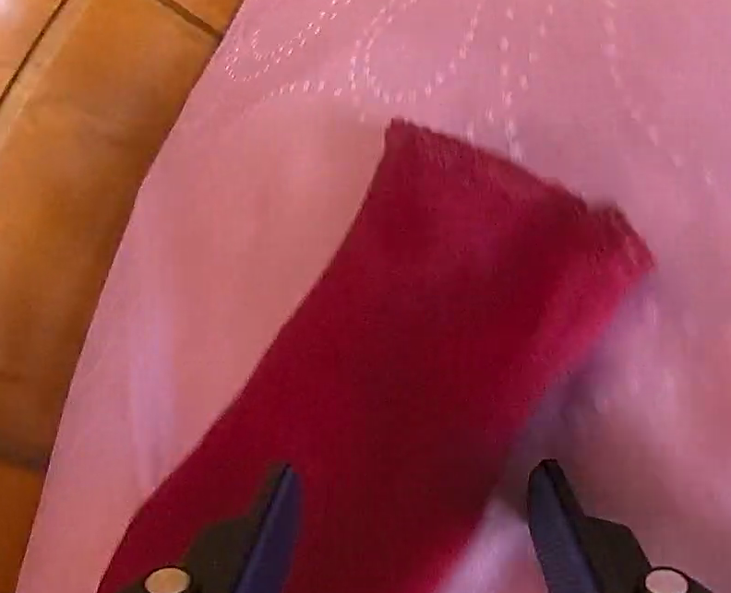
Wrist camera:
The depth of pixel (519, 4) is 16.3 centimeters.
The straight-line distance between pixel (593, 312) and pixel (461, 486) is 4.6 centimeters.
Between pixel (11, 262) and pixel (418, 572), the more distant from the lens is pixel (11, 262).
From the viewpoint of this photo, pixel (672, 178) is 11.1 centimeters away.
From the viewpoint of this photo, pixel (669, 271) is 10.5 centimeters away.
